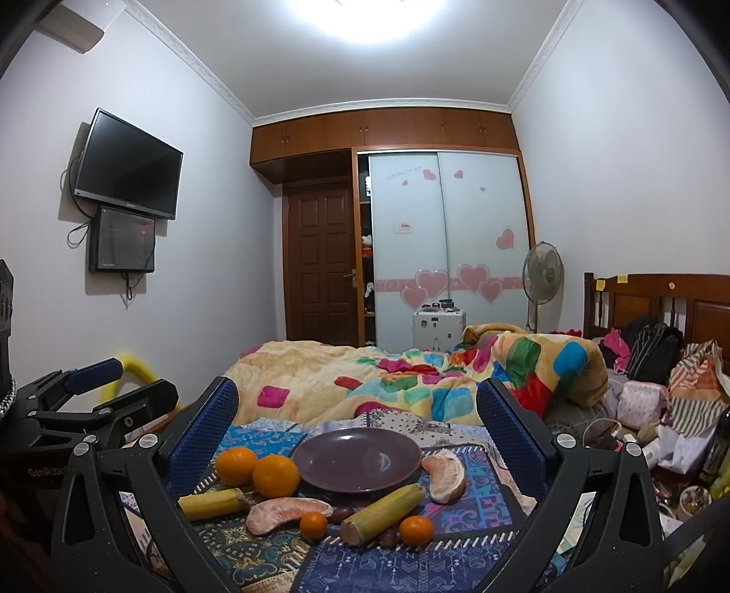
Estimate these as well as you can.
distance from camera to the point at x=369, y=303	93.4 in.
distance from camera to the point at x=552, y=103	50.1 in.
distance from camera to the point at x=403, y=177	87.9 in.
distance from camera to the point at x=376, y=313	91.6 in.
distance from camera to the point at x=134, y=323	44.2 in.
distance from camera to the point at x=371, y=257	91.7 in.
